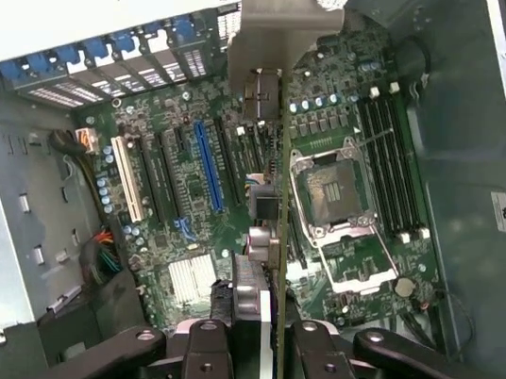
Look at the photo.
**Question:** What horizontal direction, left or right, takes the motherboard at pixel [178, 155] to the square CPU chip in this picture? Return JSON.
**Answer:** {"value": "right"}

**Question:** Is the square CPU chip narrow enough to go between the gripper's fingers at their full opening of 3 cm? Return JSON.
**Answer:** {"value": false}

